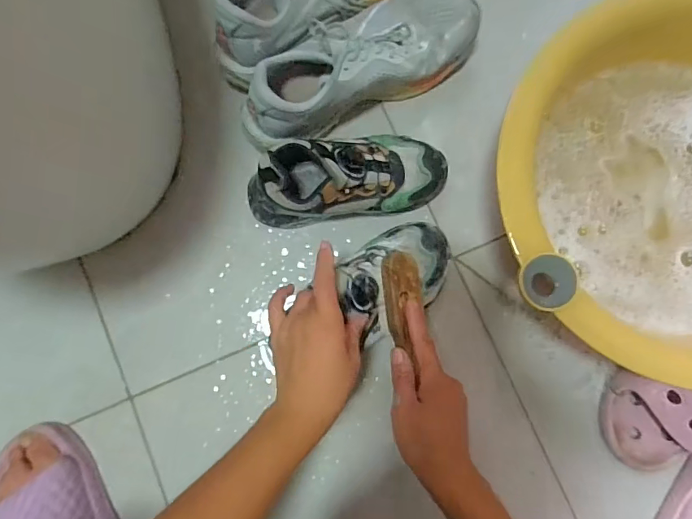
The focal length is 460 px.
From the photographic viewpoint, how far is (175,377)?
1.670 feet

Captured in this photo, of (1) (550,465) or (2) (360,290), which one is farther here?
(1) (550,465)

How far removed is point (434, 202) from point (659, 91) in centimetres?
26.0

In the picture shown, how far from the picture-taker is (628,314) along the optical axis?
18.20 inches

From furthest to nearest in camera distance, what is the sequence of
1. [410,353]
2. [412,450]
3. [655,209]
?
[655,209] > [410,353] > [412,450]

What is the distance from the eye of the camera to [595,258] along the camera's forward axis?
1.543ft

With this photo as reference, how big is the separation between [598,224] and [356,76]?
0.954ft

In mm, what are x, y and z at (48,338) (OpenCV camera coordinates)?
(-320, 85, 490)

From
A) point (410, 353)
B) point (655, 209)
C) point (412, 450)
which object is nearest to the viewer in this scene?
point (412, 450)

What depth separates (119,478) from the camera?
0.49 metres

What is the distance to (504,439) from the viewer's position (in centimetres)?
49.6

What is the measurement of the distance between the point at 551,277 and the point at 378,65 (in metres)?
0.28

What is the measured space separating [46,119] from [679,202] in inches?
25.43

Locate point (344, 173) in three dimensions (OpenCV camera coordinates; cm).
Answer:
(-0.2, -8.3, 44.3)

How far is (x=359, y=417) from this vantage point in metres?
0.51

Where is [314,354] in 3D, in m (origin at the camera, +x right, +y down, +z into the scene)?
(-0.025, 0.075, 0.364)

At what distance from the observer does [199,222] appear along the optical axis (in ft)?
1.78

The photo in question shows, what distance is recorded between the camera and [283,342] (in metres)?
0.38

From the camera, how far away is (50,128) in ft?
1.49

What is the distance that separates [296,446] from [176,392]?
240 millimetres

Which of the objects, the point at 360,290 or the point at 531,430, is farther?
the point at 531,430

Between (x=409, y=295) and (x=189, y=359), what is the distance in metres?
0.26
